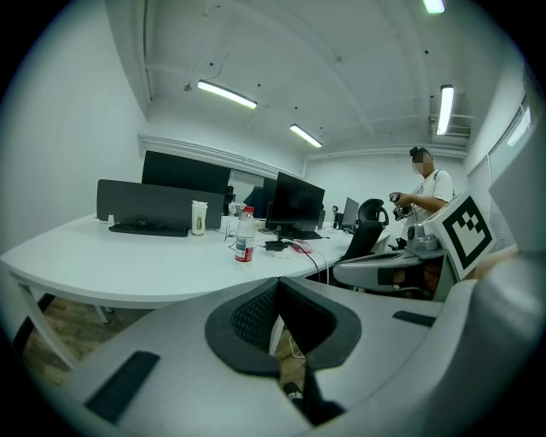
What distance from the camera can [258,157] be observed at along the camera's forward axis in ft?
12.101

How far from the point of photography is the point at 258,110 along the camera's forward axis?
285.5cm

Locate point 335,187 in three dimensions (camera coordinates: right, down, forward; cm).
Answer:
(191.9, -91.3, 389.5)

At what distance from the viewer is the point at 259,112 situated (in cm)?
290.5

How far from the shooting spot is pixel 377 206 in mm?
729

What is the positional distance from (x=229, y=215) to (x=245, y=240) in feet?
3.928

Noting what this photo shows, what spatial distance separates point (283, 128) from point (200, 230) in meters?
4.019

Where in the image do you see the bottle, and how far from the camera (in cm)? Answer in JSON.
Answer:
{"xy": [244, 239], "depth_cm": 42.3}

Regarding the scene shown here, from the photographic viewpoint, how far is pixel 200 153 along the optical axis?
2739 millimetres

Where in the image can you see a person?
(425, 192)

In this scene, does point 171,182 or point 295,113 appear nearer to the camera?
point 171,182

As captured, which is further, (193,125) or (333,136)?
(333,136)

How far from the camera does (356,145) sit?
11.091ft

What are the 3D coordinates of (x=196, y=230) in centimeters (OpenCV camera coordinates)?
(-44.5, 8.0, 66.1)

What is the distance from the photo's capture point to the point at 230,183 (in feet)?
12.532

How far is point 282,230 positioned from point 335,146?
4202 mm

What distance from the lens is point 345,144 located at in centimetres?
363.1

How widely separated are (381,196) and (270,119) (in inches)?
146.99

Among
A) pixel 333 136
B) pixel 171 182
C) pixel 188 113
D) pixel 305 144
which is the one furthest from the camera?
pixel 305 144
